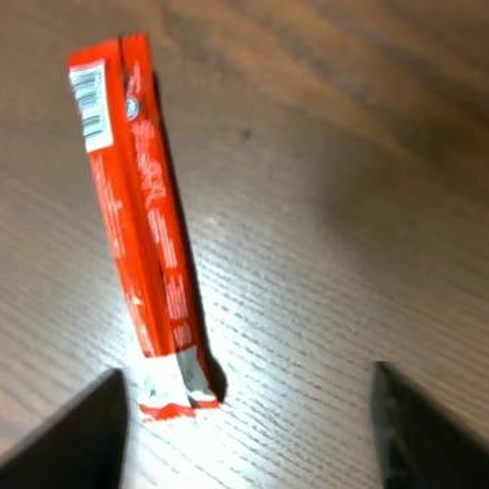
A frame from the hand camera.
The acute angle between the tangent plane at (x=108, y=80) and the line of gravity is 78°.
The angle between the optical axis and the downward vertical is 16°.
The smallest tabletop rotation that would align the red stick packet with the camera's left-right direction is 80°.
